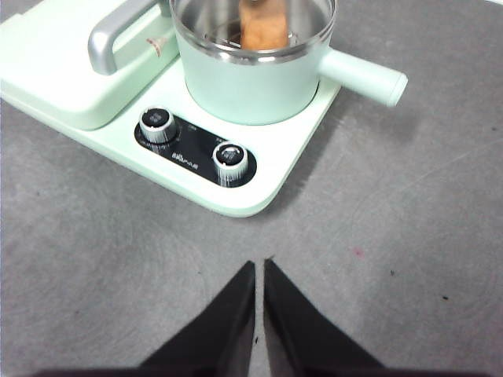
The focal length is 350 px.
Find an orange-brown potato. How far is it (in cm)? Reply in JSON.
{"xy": [262, 27], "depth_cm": 33.6}
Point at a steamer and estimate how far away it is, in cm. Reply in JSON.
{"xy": [251, 86], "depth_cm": 32.8}
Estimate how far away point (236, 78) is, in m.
0.32
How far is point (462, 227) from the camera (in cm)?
38.4
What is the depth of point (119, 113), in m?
0.38
